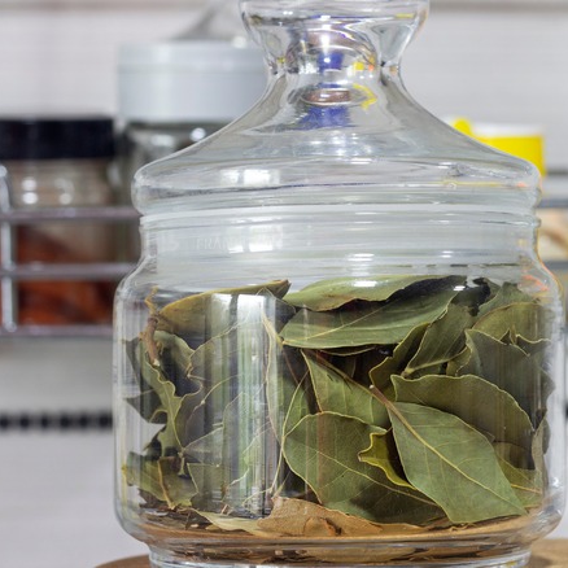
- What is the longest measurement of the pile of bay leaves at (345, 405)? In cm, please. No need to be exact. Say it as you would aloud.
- eleven centimetres
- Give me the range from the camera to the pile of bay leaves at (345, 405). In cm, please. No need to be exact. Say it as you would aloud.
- fifty-two centimetres
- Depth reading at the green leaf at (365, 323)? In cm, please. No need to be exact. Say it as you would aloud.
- fifty-two centimetres
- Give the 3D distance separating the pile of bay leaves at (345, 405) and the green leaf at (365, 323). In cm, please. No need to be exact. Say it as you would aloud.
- two centimetres
